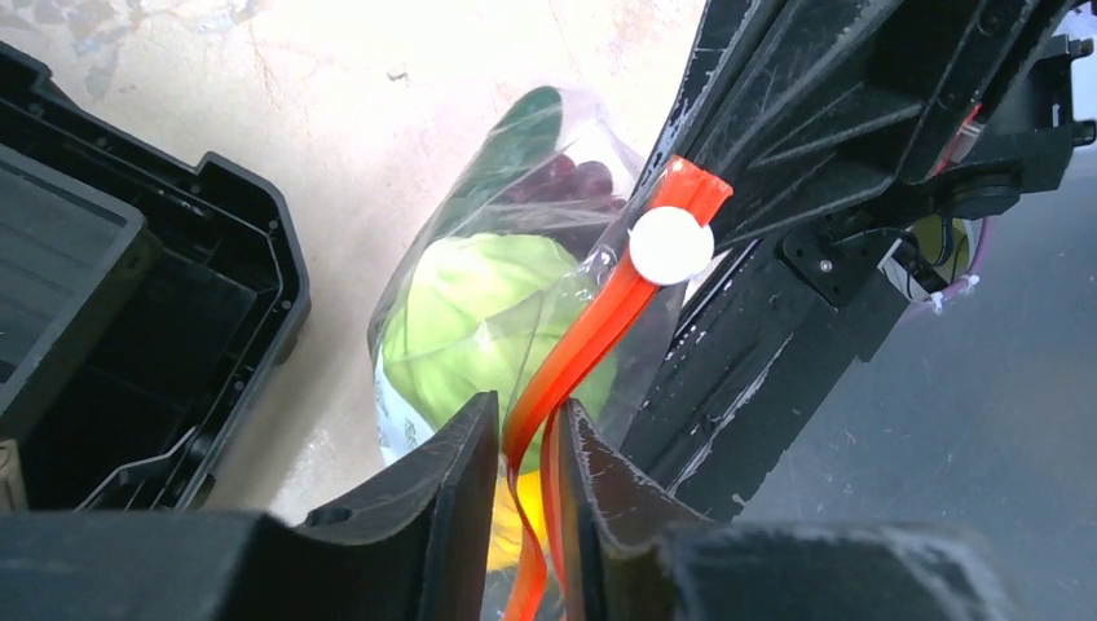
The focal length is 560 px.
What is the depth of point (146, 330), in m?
0.29
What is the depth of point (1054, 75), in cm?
29.9
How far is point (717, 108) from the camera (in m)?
0.12
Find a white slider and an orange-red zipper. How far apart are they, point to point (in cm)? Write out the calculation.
White slider: at (670, 245), depth: about 11.3 cm
Orange-red zipper: at (589, 329), depth: about 12.3 cm
Difference across the image: about 2.3 cm
Depth difference = 12.3 - 11.3 = 1.0 cm
Distance = sqrt(difference across the image^2 + depth difference^2) = sqrt(2.3^2 + 1.0^2) = 2.5 cm
